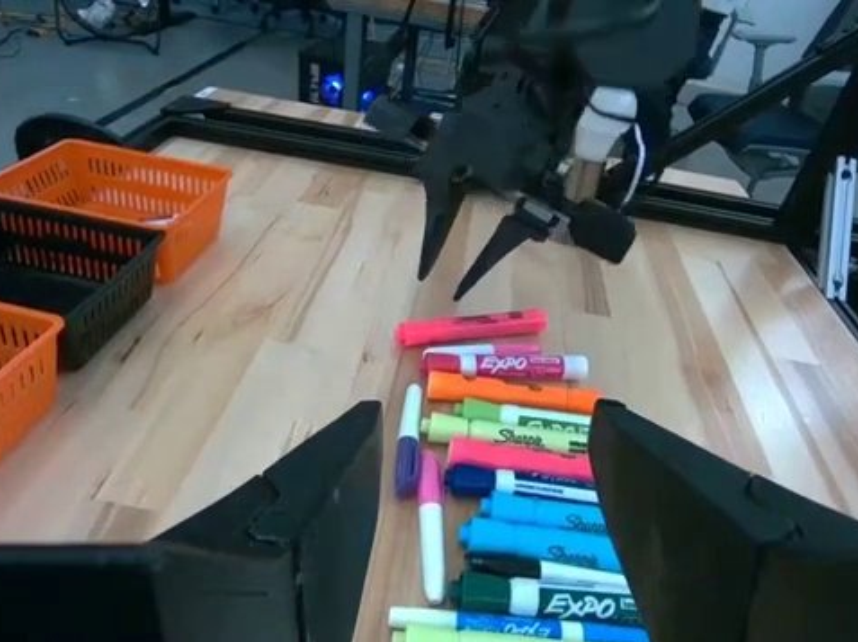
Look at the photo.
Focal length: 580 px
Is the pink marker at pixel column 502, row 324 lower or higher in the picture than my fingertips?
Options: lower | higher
higher
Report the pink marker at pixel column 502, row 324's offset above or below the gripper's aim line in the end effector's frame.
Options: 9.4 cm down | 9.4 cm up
9.4 cm down
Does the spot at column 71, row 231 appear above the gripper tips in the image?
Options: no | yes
yes
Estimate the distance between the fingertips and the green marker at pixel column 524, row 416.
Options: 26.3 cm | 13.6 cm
26.3 cm
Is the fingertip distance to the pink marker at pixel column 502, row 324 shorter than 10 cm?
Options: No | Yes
No
